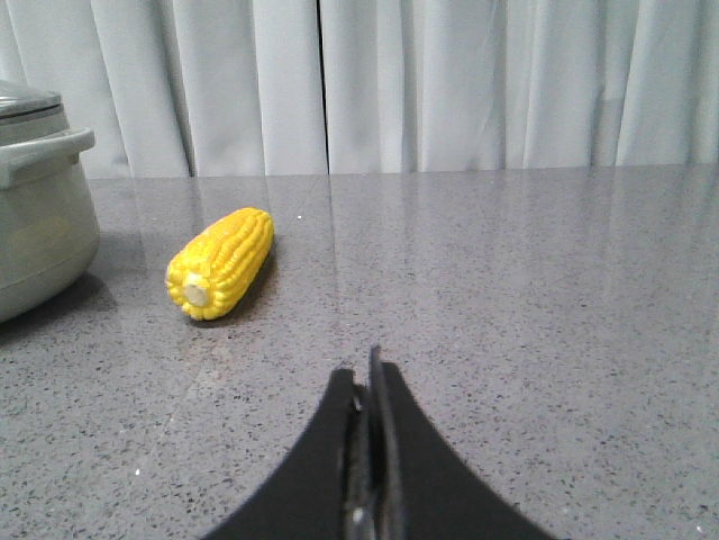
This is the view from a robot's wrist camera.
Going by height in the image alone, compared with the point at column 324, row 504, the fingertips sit higher.
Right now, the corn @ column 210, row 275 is 0.26 metres from the gripper tips.
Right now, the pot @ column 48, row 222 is 0.34 metres from the gripper tips.
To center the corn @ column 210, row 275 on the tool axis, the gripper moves 0.10 metres to the left and 0.07 metres down.
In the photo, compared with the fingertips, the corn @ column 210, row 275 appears higher.
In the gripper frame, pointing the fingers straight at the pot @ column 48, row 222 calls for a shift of 0.21 metres to the left and 0.04 metres down.
